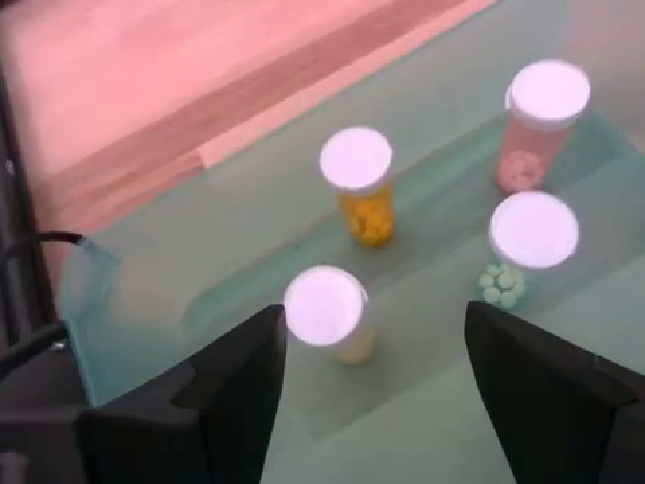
How wide is the white cap located at [534, 221] where the fingers would close on it?
(A) 2.8 centimetres (B) 5.6 centimetres
(A) 2.8 centimetres
Find the depth of the white-capped amber medicine bottle located at [358, 148].
(A) 10.3 centimetres (B) 16.6 centimetres (C) 26.8 centimetres
(B) 16.6 centimetres
Planning a pinch grasp on the white-capped amber medicine bottle located at [358, 148]: how wide is it?
(A) 2.3 centimetres (B) 3.8 centimetres (C) 6.1 centimetres
(A) 2.3 centimetres
